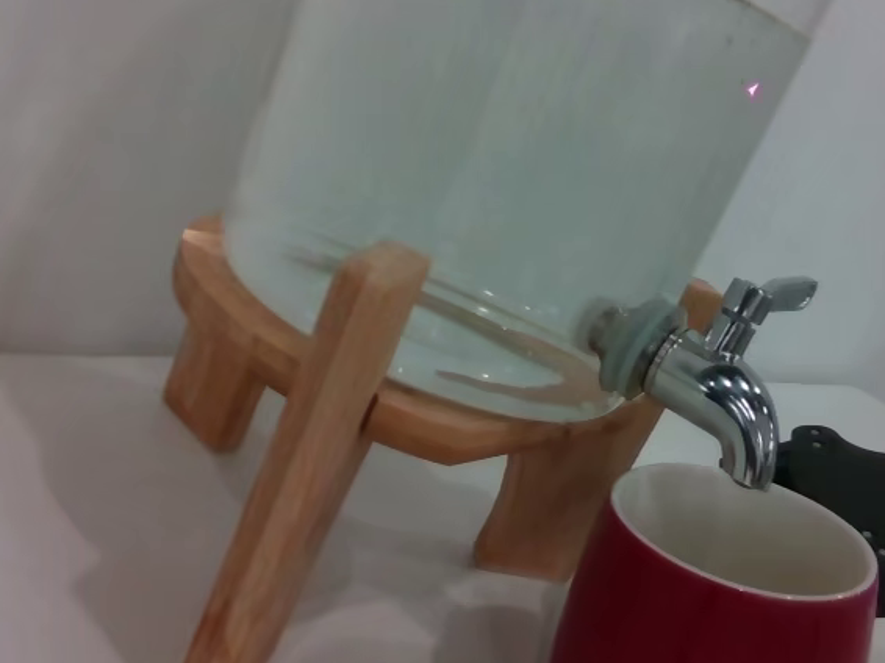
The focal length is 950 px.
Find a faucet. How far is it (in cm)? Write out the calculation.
Position in the image: (696, 374)
Endpoints: (584, 338), (760, 378)
Apparent span = sqrt((760 - 584)^2 + (378 - 338)^2) = 180 px
True span ≈ 5.1 cm
Depth = focal length * true span / apparent span = 950 * 5.1 / 180 = 26.9 cm
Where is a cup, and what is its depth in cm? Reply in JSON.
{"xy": [752, 605], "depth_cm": 22.1}
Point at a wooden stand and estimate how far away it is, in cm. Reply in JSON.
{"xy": [238, 351], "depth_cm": 25.0}
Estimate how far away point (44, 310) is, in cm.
39.0
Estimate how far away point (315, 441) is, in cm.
22.6
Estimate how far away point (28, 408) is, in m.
0.354
